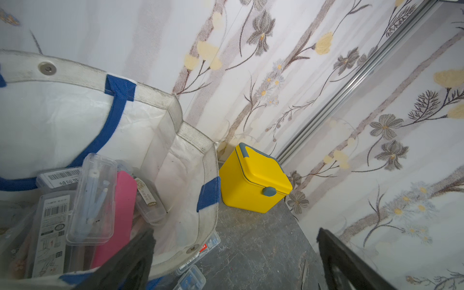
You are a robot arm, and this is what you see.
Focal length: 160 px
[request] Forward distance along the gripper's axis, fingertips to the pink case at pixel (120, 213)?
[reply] about 12.0 cm
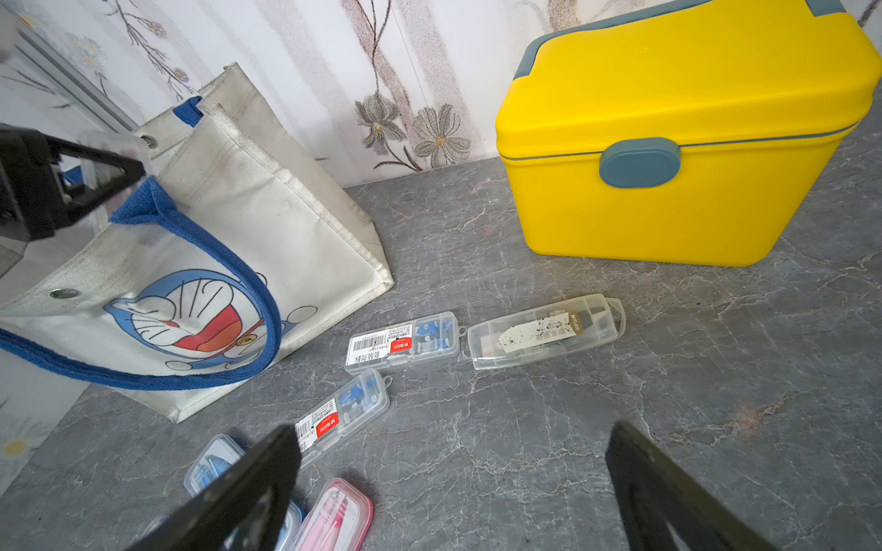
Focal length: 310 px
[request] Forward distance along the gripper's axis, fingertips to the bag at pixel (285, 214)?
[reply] about 22.0 cm
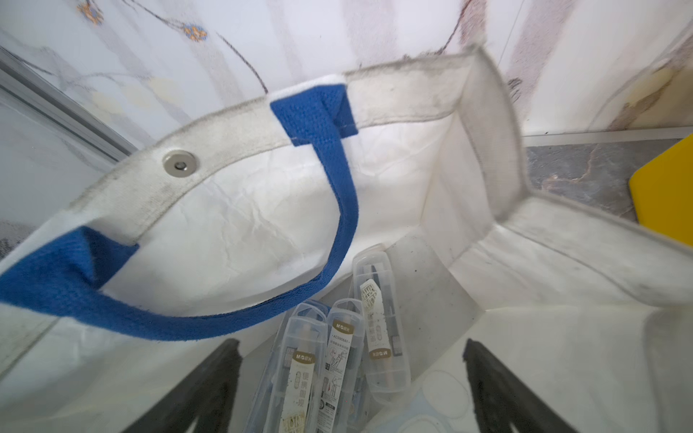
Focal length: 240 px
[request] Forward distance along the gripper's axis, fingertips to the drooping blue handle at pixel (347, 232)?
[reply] about 11.5 cm
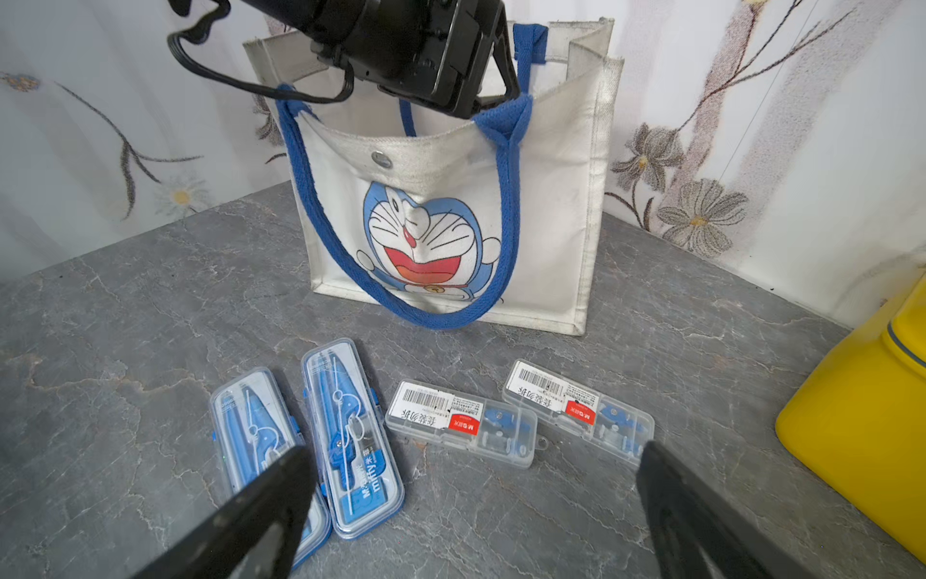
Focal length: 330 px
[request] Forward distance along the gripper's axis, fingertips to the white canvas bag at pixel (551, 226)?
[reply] about 19.6 cm
